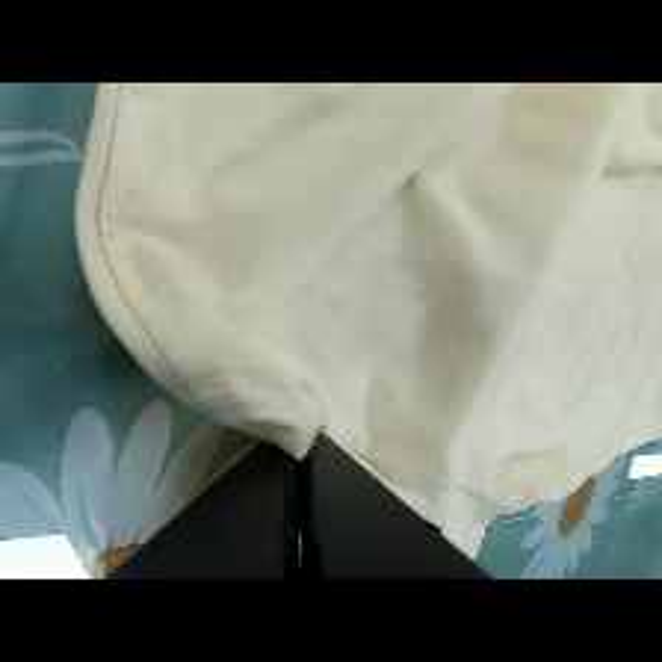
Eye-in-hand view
**Pixel (78, 554) is how far from the camera?
A: 344 millimetres B: 182 millimetres**
B

**Quick sanity check: pixel (51, 362) more than 100 millimetres out from the camera?
A: No B: Yes**
B

**How much is the distance from pixel (51, 362) to pixel (155, 424)?
A: 17 millimetres B: 36 millimetres**
B

**Is pixel (107, 373) farther from the camera than pixel (57, 140), or is it the other way around?
A: pixel (107, 373) B: pixel (57, 140)**
A

**Could you tell me how far apart pixel (31, 545) and pixel (107, 373) really are?
A: 27 millimetres B: 46 millimetres**
B

